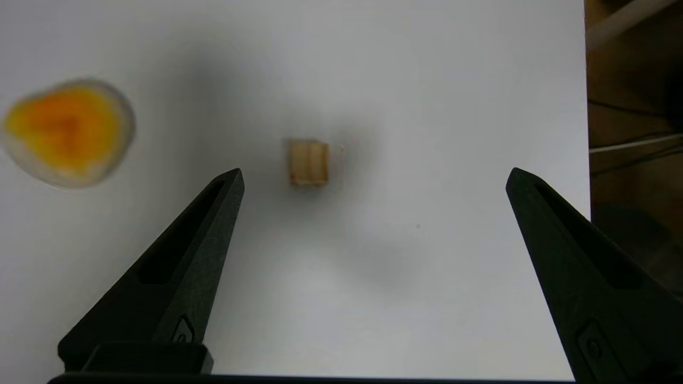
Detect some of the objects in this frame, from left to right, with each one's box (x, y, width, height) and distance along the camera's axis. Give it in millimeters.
1. orange and white object: [0, 79, 134, 109], 195 mm
2. small wooden block: [290, 140, 40, 47], 226 mm

